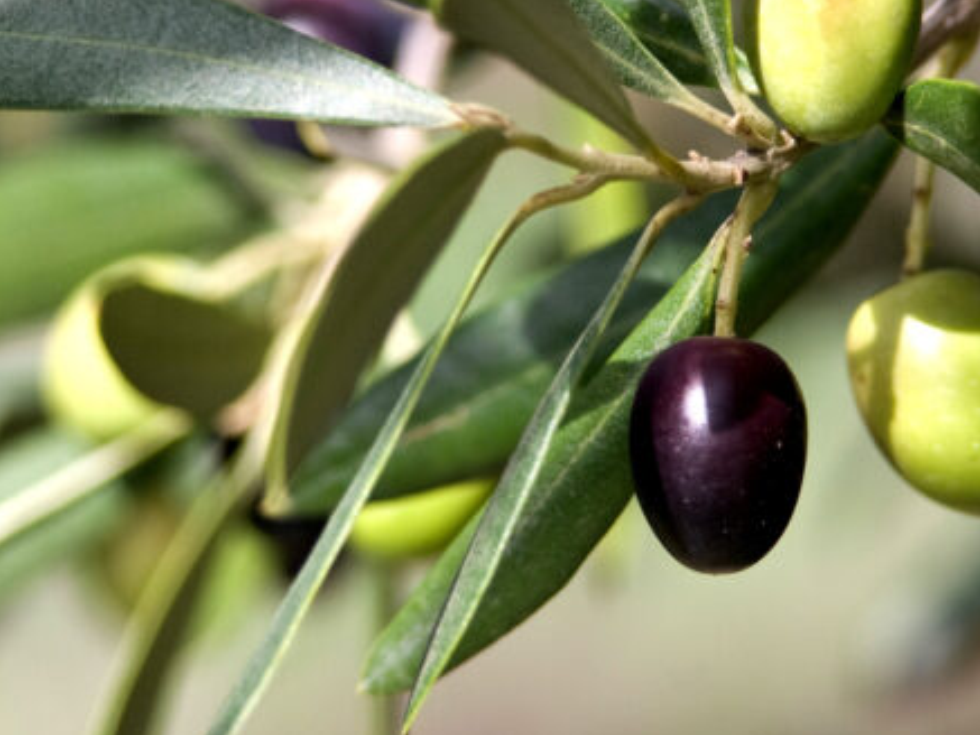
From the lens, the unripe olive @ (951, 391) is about 8.4 inches away.
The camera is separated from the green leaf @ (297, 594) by 7.9 inches.
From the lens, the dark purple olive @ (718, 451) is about 7.6 inches away.
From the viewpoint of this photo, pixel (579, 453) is 8.5 inches away.
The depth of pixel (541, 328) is 9.9 inches.
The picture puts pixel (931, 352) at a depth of 8.5 inches.
